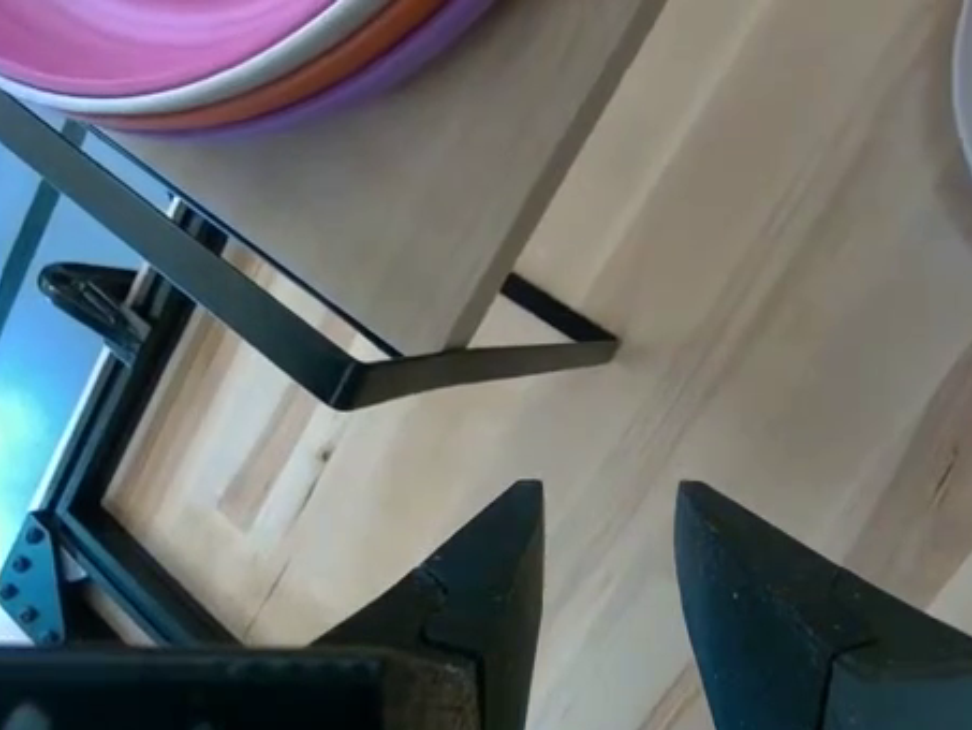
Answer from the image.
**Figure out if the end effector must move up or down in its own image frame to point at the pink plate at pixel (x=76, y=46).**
Up.

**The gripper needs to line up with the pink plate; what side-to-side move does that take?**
Left by 4.4 inches.

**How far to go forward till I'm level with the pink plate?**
2.5 inches.

